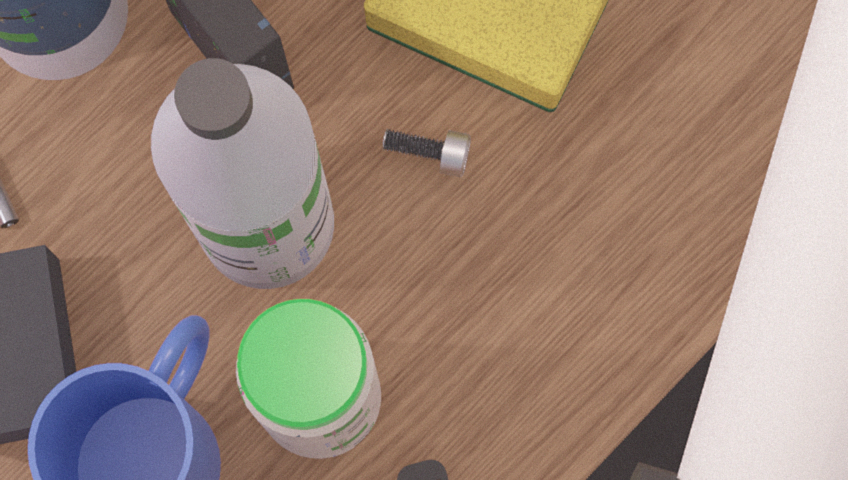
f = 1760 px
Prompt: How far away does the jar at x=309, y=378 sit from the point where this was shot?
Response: roughly 30.4 inches

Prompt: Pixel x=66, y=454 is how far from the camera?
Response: roughly 33.5 inches

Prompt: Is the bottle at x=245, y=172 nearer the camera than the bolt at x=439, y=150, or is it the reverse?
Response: the bottle

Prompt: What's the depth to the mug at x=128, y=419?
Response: roughly 34.8 inches

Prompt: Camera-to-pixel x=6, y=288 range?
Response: roughly 34.2 inches

